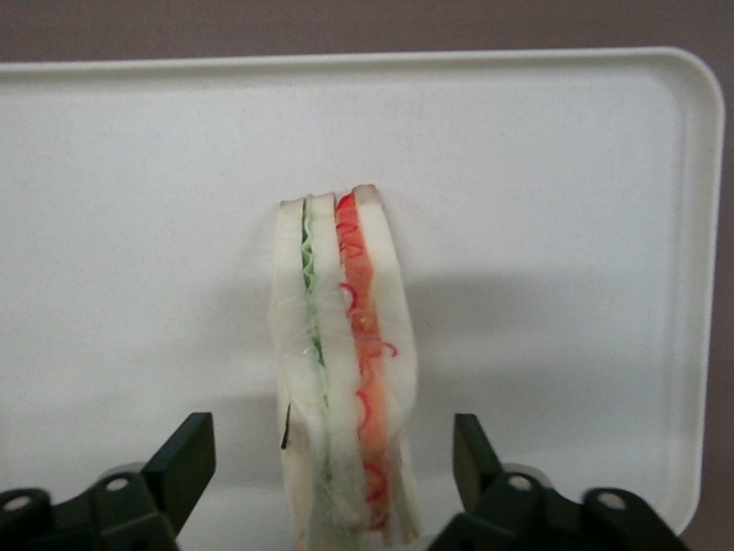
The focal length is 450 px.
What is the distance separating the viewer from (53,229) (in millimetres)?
201

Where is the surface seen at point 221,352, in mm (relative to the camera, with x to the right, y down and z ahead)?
(-72, 35, 216)

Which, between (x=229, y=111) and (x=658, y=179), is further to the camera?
(x=658, y=179)

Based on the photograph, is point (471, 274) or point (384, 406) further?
point (471, 274)

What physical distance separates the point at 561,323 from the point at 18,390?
26.8cm

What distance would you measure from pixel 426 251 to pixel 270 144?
89mm

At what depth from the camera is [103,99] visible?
0.641ft

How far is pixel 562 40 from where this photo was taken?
8.26 inches

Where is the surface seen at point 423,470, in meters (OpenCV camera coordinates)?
(0.028, 0.100, 0.234)

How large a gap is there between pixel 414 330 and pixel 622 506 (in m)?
0.13

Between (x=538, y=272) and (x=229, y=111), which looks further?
(x=538, y=272)

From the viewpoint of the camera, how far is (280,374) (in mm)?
172

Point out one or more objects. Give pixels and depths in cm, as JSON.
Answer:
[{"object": "sandwich", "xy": [343, 379], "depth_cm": 15.5}]

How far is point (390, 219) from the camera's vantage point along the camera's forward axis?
213 millimetres

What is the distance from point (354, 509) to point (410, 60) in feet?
0.61

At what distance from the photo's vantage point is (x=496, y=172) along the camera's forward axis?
21.5 cm

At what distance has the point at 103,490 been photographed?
0.10 m

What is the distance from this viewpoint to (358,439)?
146 millimetres
